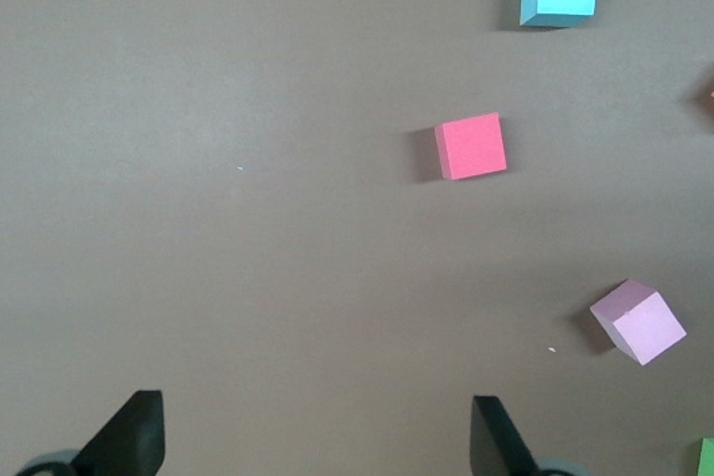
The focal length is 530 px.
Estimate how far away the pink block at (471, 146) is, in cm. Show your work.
Physical size ~ 5.8 cm
Endpoints: (466, 119), (476, 174)
Size in the image = sqrt((476 - 466)**2 + (174 - 119)**2) = 56 px
Depth = focal length * physical size / size in the image = 530 * 5.8 / 56 = 54.9 cm
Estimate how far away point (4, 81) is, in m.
0.598
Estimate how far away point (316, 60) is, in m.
0.595
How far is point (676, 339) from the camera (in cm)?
57.4
